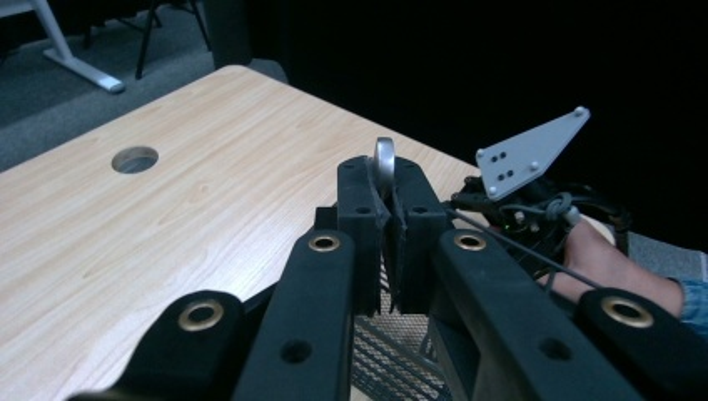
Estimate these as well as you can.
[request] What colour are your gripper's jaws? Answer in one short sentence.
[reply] The gripper's jaws are black.
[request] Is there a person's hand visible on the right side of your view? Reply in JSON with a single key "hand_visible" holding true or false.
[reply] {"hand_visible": true}
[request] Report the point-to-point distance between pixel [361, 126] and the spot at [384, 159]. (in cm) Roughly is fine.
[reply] 42 cm
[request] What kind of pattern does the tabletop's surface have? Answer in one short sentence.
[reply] The tabletop has a wood-grain pattern.
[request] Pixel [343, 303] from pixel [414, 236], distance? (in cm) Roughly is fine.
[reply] 3 cm
